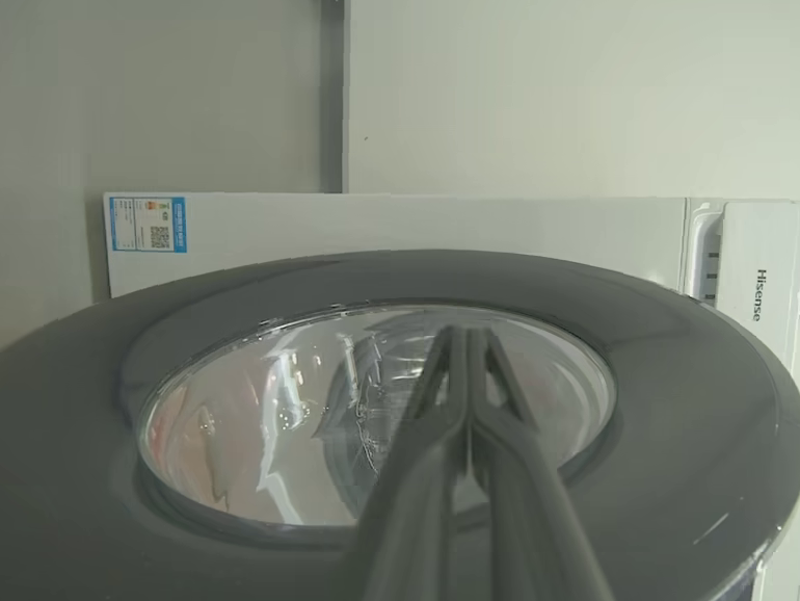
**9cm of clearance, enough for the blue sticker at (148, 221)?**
Yes

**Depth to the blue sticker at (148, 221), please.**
59.6cm

